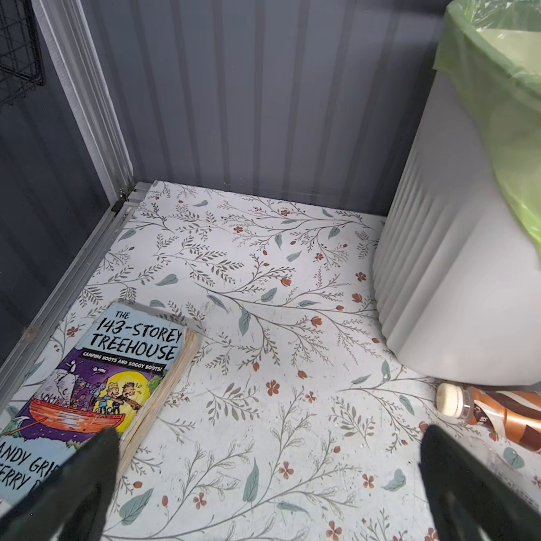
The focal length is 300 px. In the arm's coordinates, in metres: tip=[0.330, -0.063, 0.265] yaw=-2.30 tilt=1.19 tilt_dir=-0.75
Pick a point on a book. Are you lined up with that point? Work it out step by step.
Book: at (116, 376)
Spot straight below the gripper: (252, 522)
Error right in the image ~ -0.152 m
Error up in the image ~ 0.116 m
Image right, in the arm's axes = (cos(yaw), sin(yaw)) = (cos(-2.30), sin(-2.30)) = (-0.666, -0.746)
Image up, in the arm's axes = (-sin(yaw), cos(yaw)) = (0.746, -0.666)
Move = error right * image right + error up * image up = -0.152 * (-0.666, -0.746) + 0.116 * (0.746, -0.666) = (0.188, 0.036) m
Goal = tip + move = (0.330, -0.063) + (0.188, 0.036) = (0.518, -0.027) m
Distance to move = sqrt(0.188**2 + 0.036**2) = 0.191 m
Lined up (within 0.02 m)? 0.191 >= 0.02, so no
